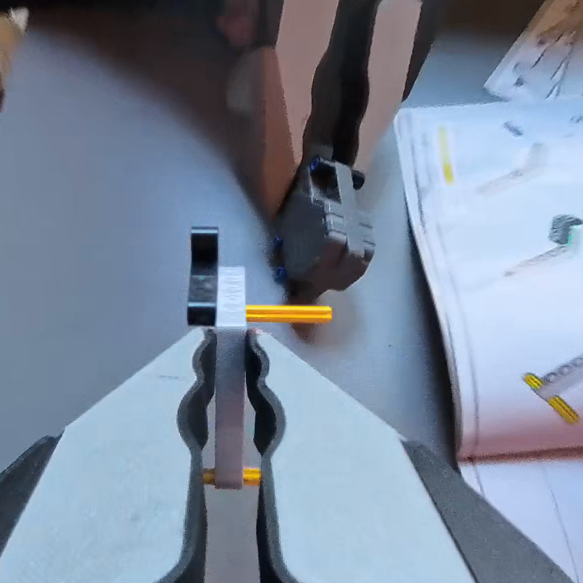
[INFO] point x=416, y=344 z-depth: 23.9 centimeters
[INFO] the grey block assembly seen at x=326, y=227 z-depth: 22.1 centimeters
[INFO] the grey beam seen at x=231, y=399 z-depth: 14.5 centimeters
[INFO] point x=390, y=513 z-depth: 7.9 centimeters
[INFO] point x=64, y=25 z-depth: 36.2 centimeters
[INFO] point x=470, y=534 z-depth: 7.6 centimeters
